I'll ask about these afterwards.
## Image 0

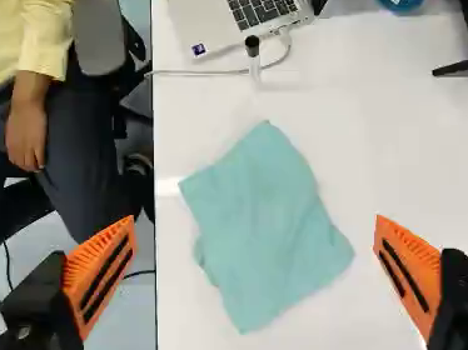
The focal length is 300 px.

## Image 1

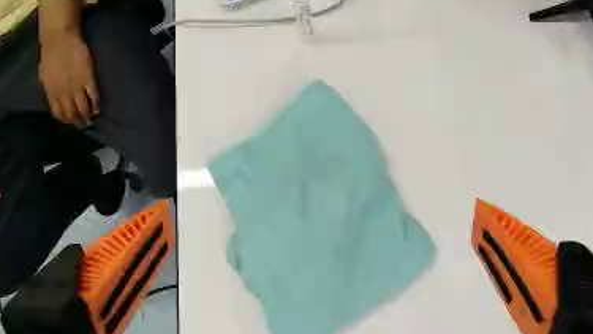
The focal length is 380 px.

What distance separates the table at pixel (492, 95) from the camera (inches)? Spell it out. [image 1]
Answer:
seventeen inches
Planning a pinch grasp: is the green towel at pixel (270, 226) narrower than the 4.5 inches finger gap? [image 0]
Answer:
no
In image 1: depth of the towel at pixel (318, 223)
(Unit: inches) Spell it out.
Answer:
sixteen inches
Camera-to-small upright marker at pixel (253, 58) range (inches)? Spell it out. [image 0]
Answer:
fifteen inches
